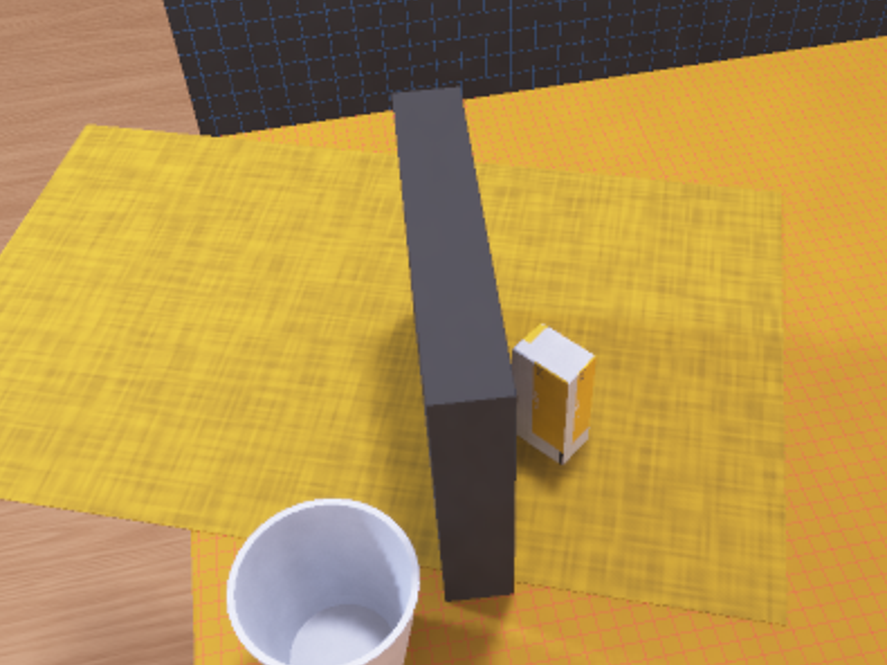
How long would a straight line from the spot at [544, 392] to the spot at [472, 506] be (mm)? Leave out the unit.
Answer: 102
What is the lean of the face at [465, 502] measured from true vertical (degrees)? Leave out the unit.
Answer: 0
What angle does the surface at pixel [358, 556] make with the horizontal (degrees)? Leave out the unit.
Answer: 81
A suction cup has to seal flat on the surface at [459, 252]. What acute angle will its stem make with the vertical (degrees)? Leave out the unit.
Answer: 0
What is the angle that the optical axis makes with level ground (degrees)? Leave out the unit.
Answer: 50
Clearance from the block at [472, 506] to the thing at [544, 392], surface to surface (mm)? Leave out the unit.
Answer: 13
